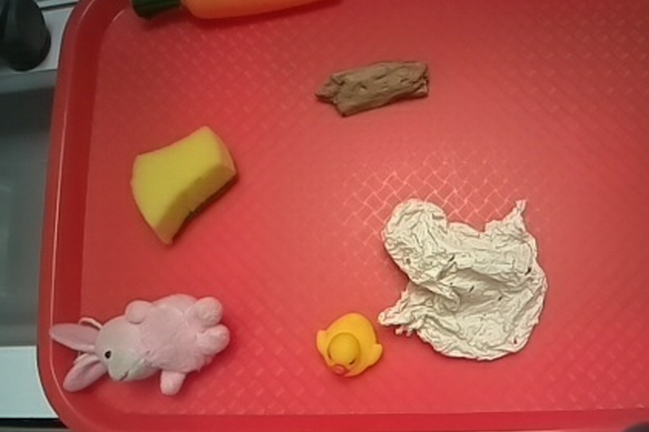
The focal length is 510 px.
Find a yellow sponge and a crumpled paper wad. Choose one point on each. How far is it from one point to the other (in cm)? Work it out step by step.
Yellow sponge: at (182, 182), depth ≈ 27.0 cm
Crumpled paper wad: at (463, 280), depth ≈ 26.5 cm
Difference in the image plane ≈ 16.0 cm
Depth difference = 27.0 - 26.5 = 0.5 cm
Total distance = √(difference in the image plane² + depth difference²) = √(16.0² + 0.5²) = 16.0 cm
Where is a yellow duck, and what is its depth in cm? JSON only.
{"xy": [349, 345], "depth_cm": 27.0}
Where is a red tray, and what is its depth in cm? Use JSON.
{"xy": [606, 5], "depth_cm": 30.1}
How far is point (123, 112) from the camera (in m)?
0.30
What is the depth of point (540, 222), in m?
0.29
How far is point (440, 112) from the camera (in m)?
0.30
